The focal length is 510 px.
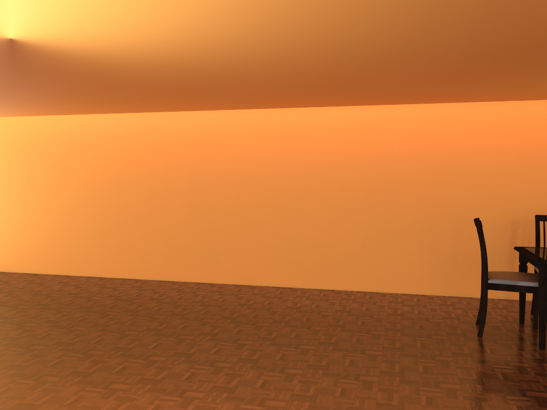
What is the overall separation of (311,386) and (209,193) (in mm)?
2894

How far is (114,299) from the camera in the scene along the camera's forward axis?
4577 millimetres

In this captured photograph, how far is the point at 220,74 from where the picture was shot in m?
3.07

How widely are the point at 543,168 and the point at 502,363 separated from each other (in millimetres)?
2167

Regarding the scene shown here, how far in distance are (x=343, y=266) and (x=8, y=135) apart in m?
4.03

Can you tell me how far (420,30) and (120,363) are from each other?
2.42m

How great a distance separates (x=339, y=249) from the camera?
4912 mm

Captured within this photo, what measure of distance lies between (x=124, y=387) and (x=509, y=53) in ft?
8.53

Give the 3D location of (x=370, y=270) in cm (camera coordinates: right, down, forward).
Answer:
(93, 63, 485)

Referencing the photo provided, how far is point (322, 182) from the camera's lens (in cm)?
492

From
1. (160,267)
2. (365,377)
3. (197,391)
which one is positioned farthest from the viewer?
(160,267)

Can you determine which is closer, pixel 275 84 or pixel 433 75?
pixel 433 75

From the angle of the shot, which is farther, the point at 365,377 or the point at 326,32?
the point at 365,377

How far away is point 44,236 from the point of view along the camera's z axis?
5739 mm

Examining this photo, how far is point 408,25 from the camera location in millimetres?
2064

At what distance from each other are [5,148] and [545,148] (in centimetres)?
561

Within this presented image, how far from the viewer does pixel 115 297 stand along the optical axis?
4646mm

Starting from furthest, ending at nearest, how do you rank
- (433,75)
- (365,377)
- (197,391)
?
(433,75) > (365,377) > (197,391)

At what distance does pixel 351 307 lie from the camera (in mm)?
4286

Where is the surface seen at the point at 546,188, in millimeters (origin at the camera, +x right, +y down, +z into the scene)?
(2398, -143, 4429)

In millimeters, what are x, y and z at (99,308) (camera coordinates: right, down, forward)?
(-1448, 862, 4261)

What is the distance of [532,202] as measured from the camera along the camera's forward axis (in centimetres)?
446

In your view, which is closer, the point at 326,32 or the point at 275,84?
the point at 326,32
